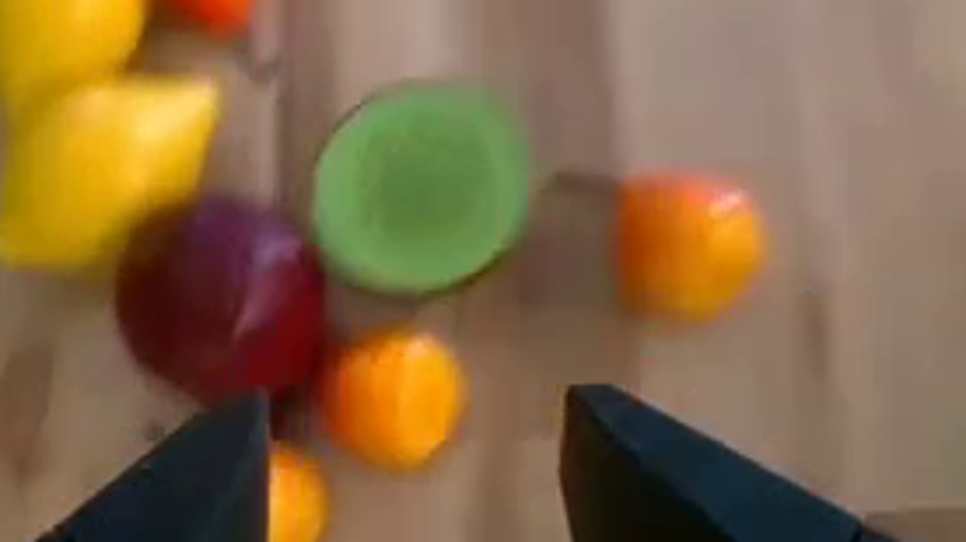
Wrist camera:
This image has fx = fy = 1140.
Q1. How far into the scene is the cut kiwi at [425, 180], counting from the camera in centimetres? A rough figure will do. Return JSON.
A1. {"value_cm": 25}

Q2. Quick one: is the cut kiwi at [425, 180] under 2 cm wide? Return JSON.
A2. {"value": false}

Q3. How far from the dark red fruit at [222, 281] is the cut kiwi at [425, 180] in centimetres? A rough figure will do. Return JSON.
A3. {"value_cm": 5}

